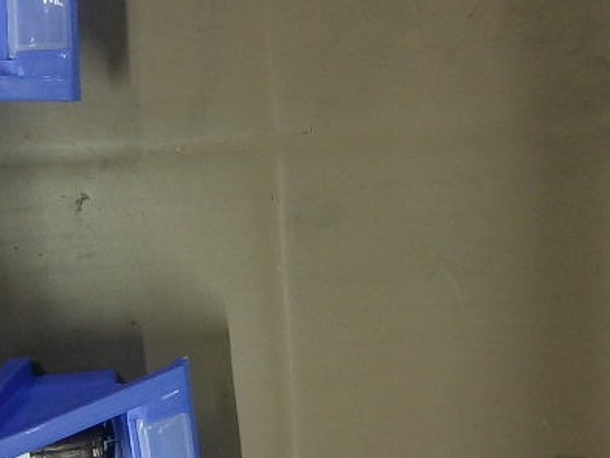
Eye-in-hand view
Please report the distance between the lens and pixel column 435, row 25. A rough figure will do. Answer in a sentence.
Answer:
In camera coordinates, pixel column 435, row 25 has a depth of 42 centimetres.
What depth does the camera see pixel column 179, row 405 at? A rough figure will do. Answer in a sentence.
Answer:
Along the camera's viewing axis, pixel column 179, row 405 is 39 centimetres out.
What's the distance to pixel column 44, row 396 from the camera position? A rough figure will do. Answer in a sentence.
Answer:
In camera coordinates, pixel column 44, row 396 has a depth of 41 centimetres.
